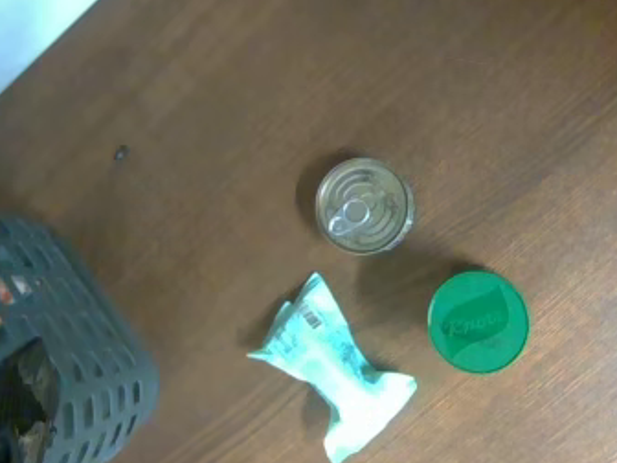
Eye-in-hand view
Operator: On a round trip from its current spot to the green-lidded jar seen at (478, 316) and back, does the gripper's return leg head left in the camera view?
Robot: Yes.
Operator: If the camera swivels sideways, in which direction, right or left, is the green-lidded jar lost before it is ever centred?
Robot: Left.
